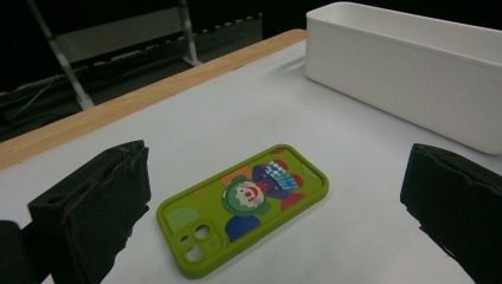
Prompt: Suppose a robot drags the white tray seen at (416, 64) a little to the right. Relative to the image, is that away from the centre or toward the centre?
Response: away from the centre

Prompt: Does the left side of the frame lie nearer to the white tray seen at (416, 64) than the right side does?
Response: no

